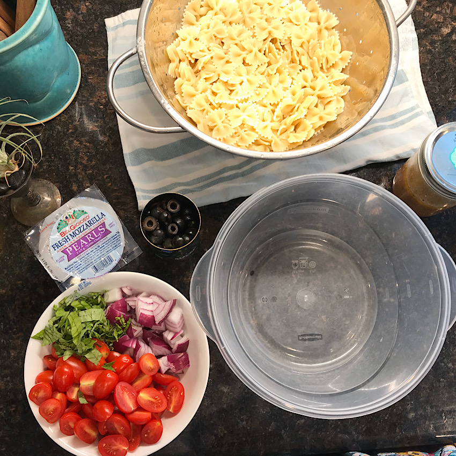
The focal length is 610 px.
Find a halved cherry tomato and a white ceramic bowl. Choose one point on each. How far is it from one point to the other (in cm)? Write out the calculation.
Halved cherry tomato: pixel (125, 397), depth ≈ 62.6 cm
White ceramic bowl: pixel (188, 378), depth ≈ 66.1 cm
Offset across the image ≈ 6.3 cm
Depth offset = 66.1 − 62.6 = 3.5 cm
Straight-line distance = √(offset across the image² + depth offset²) = √(6.3² + 3.5²) = 7.2 cm
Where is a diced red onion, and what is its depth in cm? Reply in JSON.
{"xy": [174, 362], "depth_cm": 65.5}
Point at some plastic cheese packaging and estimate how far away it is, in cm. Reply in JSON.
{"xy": [82, 241], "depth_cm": 69.6}
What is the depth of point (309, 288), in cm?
69.7
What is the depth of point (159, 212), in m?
0.67
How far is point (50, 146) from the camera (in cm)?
72.0
